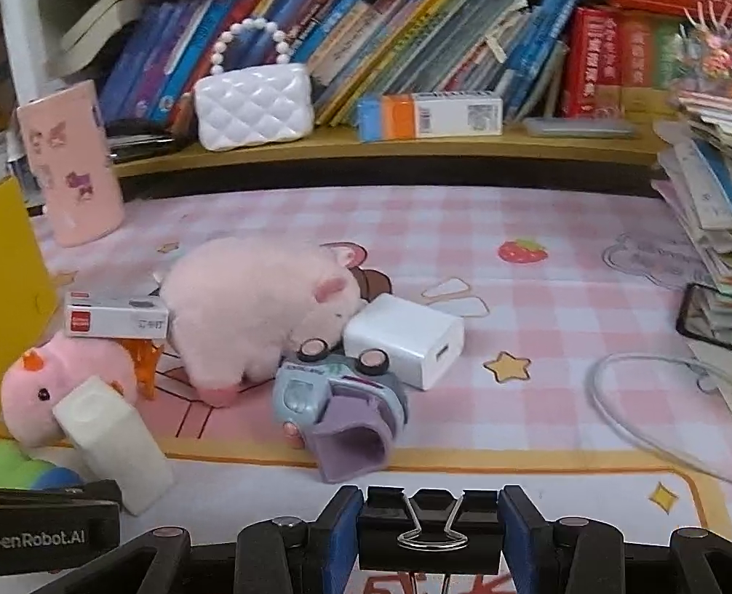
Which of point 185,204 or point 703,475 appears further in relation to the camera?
point 185,204

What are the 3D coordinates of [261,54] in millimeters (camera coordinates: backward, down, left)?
(-563, -275, 122)

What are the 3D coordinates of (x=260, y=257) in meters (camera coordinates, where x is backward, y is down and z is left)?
(-0.275, -0.021, 0.054)

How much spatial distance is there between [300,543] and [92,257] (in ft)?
1.569

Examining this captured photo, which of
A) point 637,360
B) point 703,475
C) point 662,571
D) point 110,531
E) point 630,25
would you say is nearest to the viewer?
point 662,571

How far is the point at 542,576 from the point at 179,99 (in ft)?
2.201

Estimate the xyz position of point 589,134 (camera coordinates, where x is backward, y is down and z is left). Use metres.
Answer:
(-0.519, -0.177, -0.227)

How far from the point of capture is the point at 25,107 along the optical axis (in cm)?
44.6

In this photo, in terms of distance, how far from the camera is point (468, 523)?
113 millimetres

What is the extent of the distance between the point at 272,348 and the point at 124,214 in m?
0.371

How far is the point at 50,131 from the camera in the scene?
1.492 feet

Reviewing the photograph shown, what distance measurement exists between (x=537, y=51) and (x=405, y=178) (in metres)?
0.202

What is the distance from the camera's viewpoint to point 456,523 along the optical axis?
0.114 metres

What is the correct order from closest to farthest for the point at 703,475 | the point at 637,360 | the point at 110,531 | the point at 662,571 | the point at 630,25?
the point at 662,571 < the point at 110,531 < the point at 703,475 < the point at 637,360 < the point at 630,25

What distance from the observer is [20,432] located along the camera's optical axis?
0.219 meters

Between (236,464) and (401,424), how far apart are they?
82mm

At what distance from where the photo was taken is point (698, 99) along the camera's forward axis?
32.3cm

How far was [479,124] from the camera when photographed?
53.1 cm

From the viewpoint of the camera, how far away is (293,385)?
0.235 m

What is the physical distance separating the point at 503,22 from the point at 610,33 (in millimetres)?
125

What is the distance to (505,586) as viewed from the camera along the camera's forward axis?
0.582ft

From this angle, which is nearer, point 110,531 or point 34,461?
point 110,531

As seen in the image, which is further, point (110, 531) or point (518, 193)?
point (518, 193)
